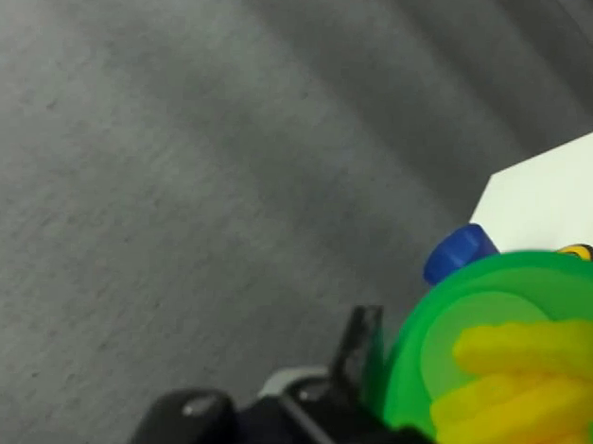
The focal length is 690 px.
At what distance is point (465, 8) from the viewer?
1545 mm

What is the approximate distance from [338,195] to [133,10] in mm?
449

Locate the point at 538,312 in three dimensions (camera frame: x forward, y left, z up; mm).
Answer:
(137, -50, -19)

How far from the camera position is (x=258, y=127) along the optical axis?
1.217m

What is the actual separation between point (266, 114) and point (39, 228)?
1.376 feet

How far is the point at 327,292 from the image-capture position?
1.204 metres

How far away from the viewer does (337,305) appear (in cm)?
120.7

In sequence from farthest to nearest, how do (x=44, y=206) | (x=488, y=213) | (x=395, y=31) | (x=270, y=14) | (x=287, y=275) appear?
(x=395, y=31) → (x=270, y=14) → (x=287, y=275) → (x=44, y=206) → (x=488, y=213)

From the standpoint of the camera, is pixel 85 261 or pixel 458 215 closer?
pixel 85 261

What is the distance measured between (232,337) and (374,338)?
3.225 feet

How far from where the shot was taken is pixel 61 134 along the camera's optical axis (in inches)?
41.66

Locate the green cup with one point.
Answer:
[498,282]

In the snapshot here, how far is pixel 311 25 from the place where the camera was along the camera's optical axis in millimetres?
1325

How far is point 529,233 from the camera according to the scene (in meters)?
0.744

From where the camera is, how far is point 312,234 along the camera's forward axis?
1.217m

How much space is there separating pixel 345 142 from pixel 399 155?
125 mm

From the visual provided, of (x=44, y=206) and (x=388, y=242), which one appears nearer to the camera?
(x=44, y=206)

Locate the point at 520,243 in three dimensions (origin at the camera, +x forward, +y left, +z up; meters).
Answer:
(0.740, -0.247, -0.023)
